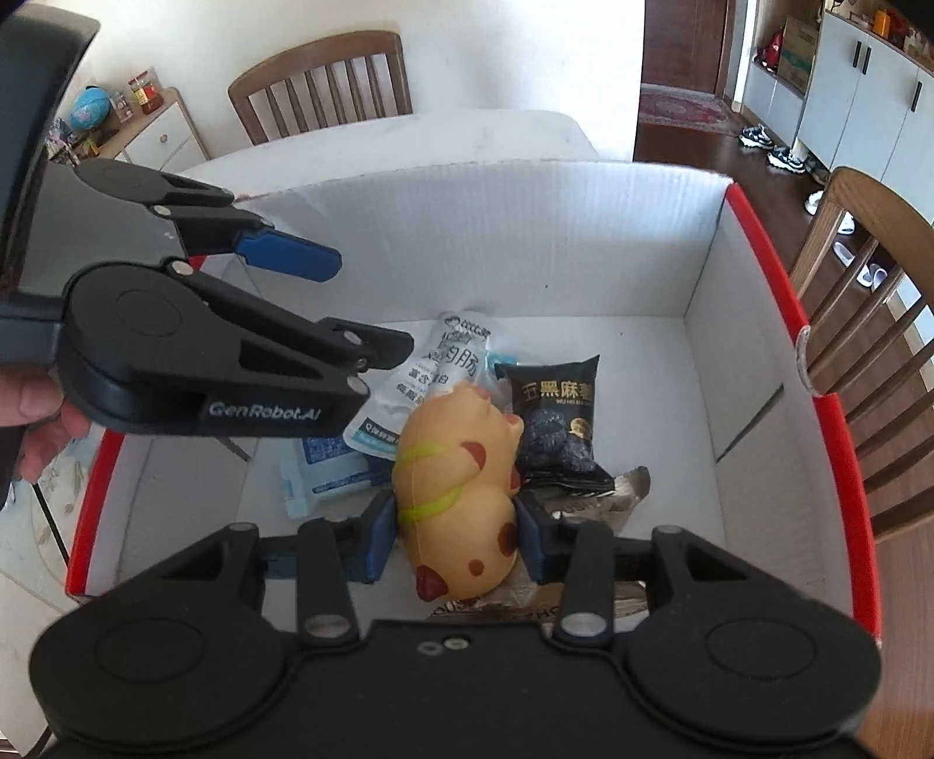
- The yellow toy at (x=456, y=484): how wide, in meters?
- about 0.038 m
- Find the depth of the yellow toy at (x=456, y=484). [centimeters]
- about 12.8 cm
